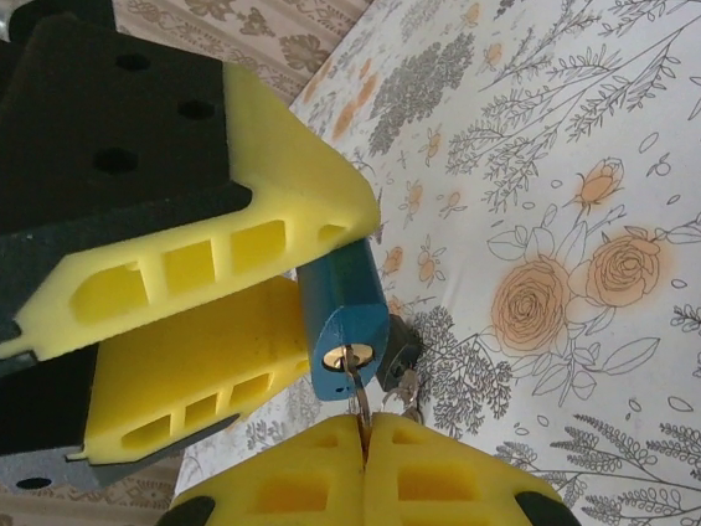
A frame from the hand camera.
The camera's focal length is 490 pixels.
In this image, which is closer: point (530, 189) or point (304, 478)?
Point (304, 478)
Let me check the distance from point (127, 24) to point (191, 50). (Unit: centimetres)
Around 8.7 cm
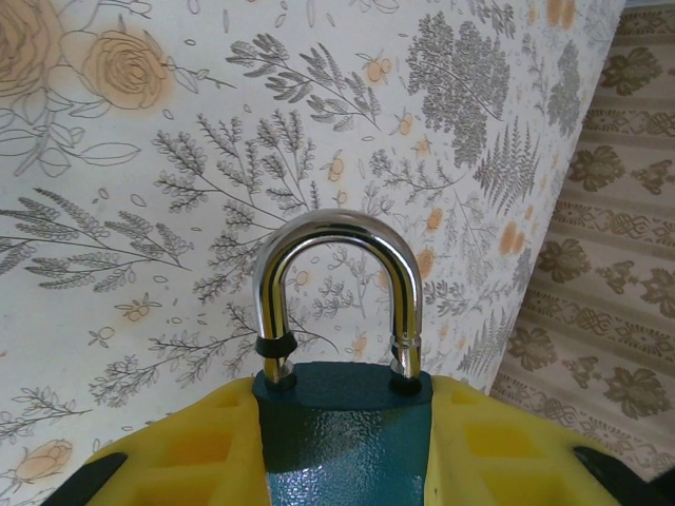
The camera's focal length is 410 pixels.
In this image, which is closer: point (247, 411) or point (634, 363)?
Point (247, 411)
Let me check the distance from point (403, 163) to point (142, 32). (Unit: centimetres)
Around 18.2 cm
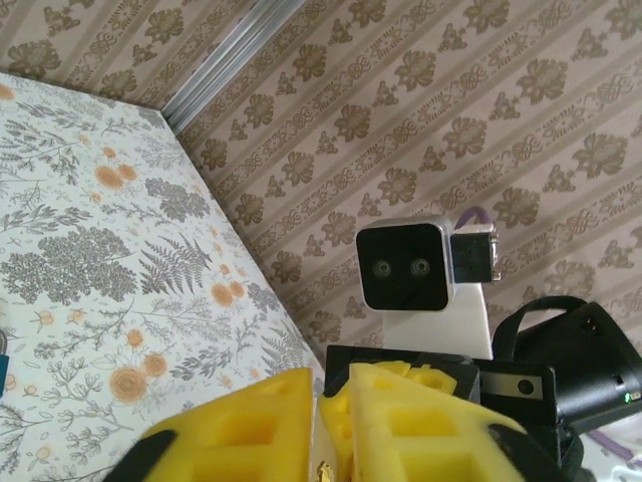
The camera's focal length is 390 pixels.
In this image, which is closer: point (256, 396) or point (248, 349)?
Point (256, 396)
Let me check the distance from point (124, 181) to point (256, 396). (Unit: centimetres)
Around 59.9 cm
